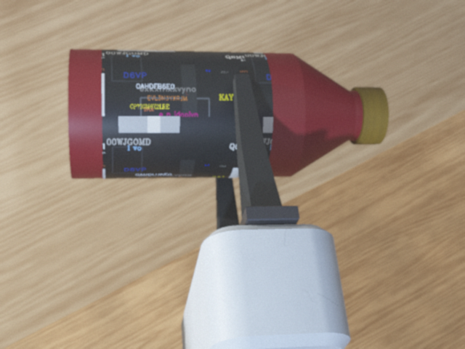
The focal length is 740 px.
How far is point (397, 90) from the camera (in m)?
1.743
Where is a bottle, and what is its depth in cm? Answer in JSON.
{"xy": [196, 113], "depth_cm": 33.8}
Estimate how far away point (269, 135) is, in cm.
34.6
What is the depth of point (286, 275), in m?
0.267
